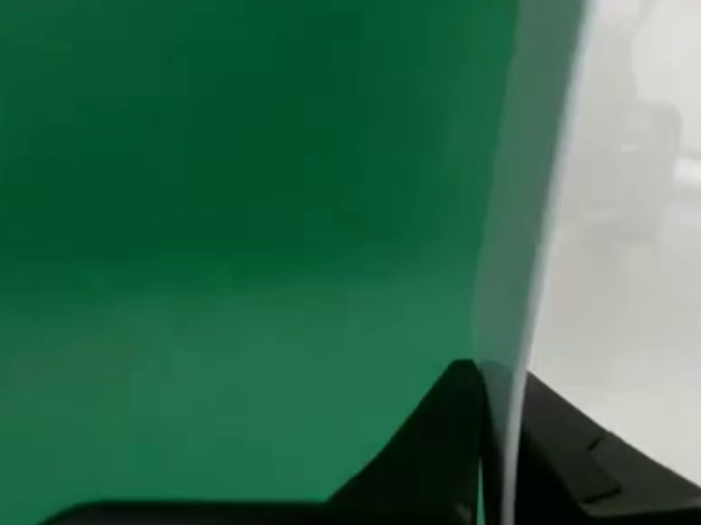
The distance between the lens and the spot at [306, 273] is 6.5 inches.
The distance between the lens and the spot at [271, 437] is 6.8 inches.
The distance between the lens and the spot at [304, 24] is 5.9 inches.
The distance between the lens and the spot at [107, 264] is 5.7 inches.
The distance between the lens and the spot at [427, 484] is 2.3 inches.
